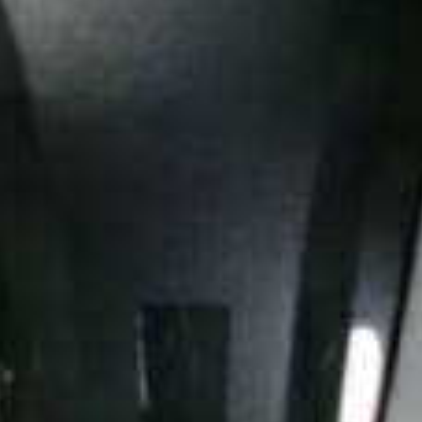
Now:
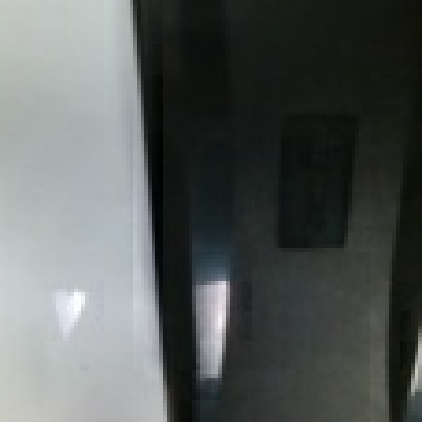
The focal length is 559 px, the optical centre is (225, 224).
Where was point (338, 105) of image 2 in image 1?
[205, 296]
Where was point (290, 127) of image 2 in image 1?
[149, 317]
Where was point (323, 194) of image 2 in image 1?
[195, 389]
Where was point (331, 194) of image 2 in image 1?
[204, 389]
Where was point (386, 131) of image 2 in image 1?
[264, 324]
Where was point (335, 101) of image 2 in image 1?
[200, 292]
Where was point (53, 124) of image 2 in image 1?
out of view
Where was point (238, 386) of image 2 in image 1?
out of view
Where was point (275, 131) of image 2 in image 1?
[131, 321]
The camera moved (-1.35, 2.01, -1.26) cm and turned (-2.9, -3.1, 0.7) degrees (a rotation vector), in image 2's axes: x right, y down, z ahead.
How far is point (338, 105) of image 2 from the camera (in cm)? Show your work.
In image 1: (205, 296)
Lens distortion: small
With the camera's turn undone = (205, 296) rotated by (2.9, 3.1, -0.7) degrees = (236, 267)
Disparity in y = 267 − 105 = 162 px
Pixels from centre = 267 − 224 = 43 px
Depth = (focal length × move down − pixels from centre × move ahead) / disparity = (559 × 2.01 − 43 × (-1.26)) / 162 = (1123.59 − (-54.18)) / 162 = 1177.77 / 162 = 7.3 cm
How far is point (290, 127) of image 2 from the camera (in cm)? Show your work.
In image 1: (149, 317)
Lens distortion: small
With the camera's turn undone = (149, 317) rotated by (2.9, 3.1, -0.7) degrees = (181, 288)
Disparity in y = 288 − 127 = 161 px
Pixels from centre = 288 − 224 = 64 px
Depth = (focal length × move down − pixels from centre × move ahead) / disparity = (559 × 2.01 − 64 × (-1.26)) / 161 = (1123.59 − (-80.64)) / 161 = 1204.23 / 161 = 7.5 cm
